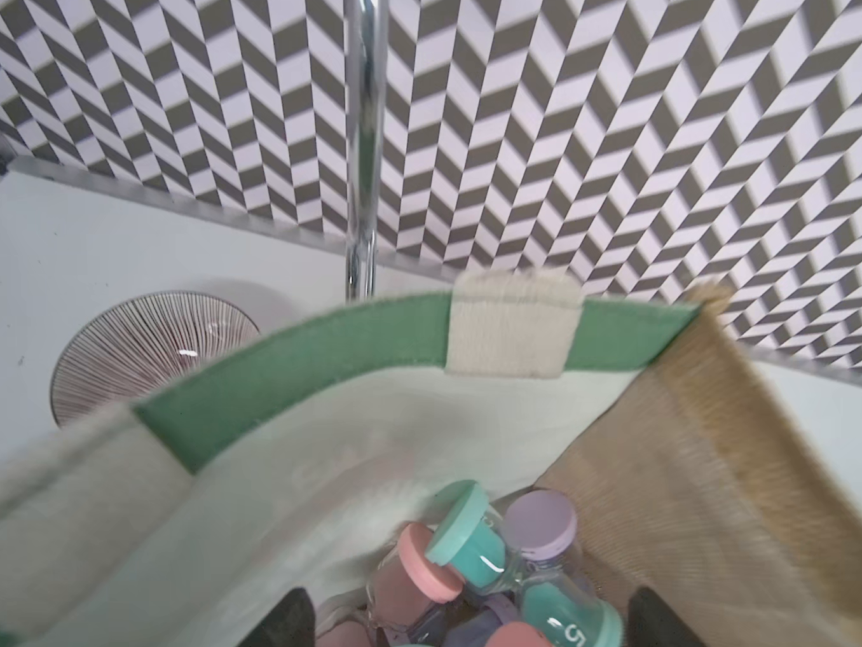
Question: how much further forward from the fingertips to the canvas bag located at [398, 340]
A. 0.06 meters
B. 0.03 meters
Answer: A.

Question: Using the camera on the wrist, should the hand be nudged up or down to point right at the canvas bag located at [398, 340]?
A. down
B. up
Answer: B.

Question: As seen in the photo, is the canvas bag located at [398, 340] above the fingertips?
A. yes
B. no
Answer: A.

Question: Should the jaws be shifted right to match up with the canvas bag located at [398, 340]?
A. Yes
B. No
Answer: B.

